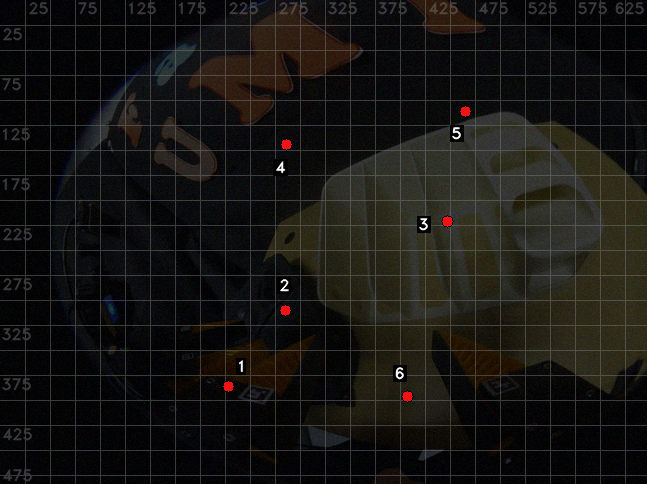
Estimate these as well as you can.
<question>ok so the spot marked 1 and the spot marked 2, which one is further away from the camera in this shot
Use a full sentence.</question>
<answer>As for the spot marked 1 and the spot marked 2, the farther away is the spot marked 2.</answer>
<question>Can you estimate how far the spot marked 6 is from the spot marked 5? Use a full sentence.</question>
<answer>Measured point to point, the spot marked 5 and the spot marked 6 are 66.5 centimeters apart.</answer>
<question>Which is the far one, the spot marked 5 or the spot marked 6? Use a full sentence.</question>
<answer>Seen from the camera, of the spot marked 5 and the spot marked 6 the further one is the spot marked 5.</answer>
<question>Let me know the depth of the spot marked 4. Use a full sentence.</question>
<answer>In camera coordinates, the spot marked 4 has a depth of 54.1 centimeters.</answer>
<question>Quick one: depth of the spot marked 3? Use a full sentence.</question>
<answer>The camera is separated from the spot marked 3 by 34.2 centimeters.</answer>
